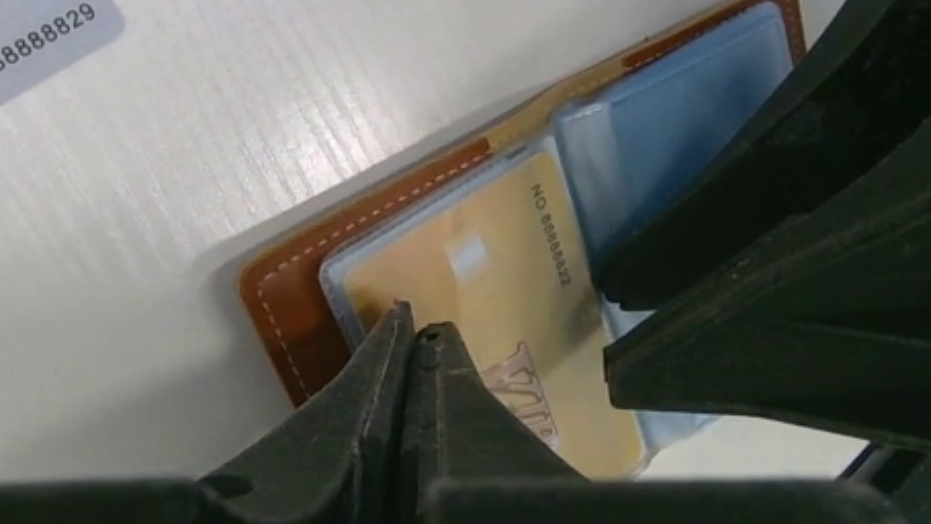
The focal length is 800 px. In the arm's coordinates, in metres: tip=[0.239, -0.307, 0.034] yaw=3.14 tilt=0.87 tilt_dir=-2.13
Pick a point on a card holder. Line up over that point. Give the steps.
Card holder: pixel (281, 291)
Spot straight below the gripper: (378, 317)
Offset right in the picture: about -0.022 m
Offset up in the picture: about 0.009 m
Picture right, in the arm's axes = (cos(yaw), sin(yaw)) = (cos(3.14), sin(3.14)) = (-1.000, 0.002)
Picture up, in the arm's axes = (-sin(yaw), cos(yaw)) = (-0.002, -1.000)
Move = offset right * picture right + offset up * picture up = -0.022 * (-1.000, 0.002) + 0.009 * (-0.002, -1.000) = (0.022, -0.009) m
New position = tip + move = (0.239, -0.307) + (0.022, -0.009) = (0.261, -0.316) m
Distance to move = sqrt(0.022^2 + (-0.009)^2) = 0.024 m
Lined up to begin with (within 0.02 m)? 0.024 >= 0.02, so no
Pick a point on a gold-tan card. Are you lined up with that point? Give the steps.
Gold-tan card: pixel (490, 260)
Spot straight below the gripper: (378, 317)
Offset right in the picture: about 0.020 m
Offset up in the picture: about 0.012 m
Picture right, in the arm's axes = (cos(yaw), sin(yaw)) = (cos(3.14), sin(3.14)) = (-1.000, 0.002)
Picture up, in the arm's axes = (-sin(yaw), cos(yaw)) = (-0.002, -1.000)
Move = offset right * picture right + offset up * picture up = 0.020 * (-1.000, 0.002) + 0.012 * (-0.002, -1.000) = (-0.020, -0.012) m
New position = tip + move = (0.239, -0.307) + (-0.020, -0.012) = (0.219, -0.319) m
Distance to move = sqrt((-0.020)^2 + (-0.012)^2) = 0.023 m
Lined up (within 0.02 m)? 0.023 >= 0.02, so no
